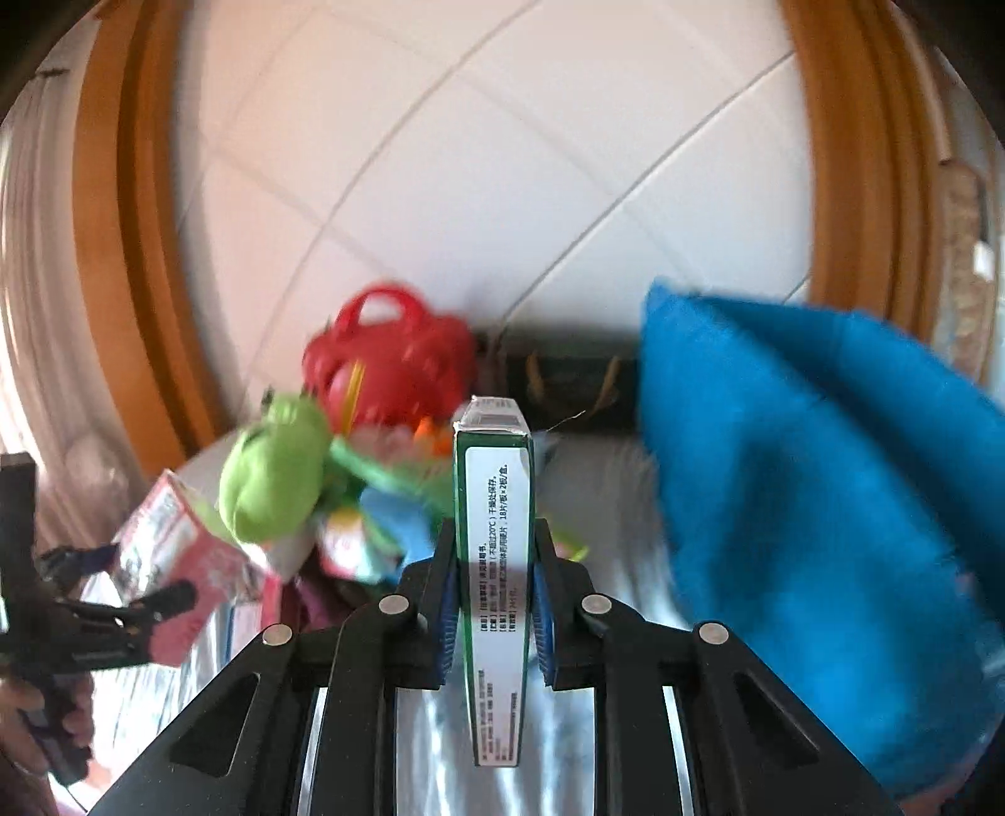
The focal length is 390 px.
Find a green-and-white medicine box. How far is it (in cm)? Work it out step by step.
Position in the image: (495, 565)
Opposite edges: (459, 582), (532, 581)
Size in pixels = √((532 - 459)² + (582 - 581)²) = 73 px
Physical size ≈ 1.7 cm
Distance from the camera = focal length · physical size / size in pixels = 390 · 1.7 / 73 = 9.1 cm
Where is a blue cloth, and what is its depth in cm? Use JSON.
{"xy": [816, 502], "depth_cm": 14.8}
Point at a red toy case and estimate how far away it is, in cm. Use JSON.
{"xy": [390, 358], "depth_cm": 57.1}
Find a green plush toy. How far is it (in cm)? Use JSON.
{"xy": [276, 471], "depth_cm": 30.7}
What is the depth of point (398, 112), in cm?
54.3
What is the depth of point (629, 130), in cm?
53.8
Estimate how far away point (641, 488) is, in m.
0.53
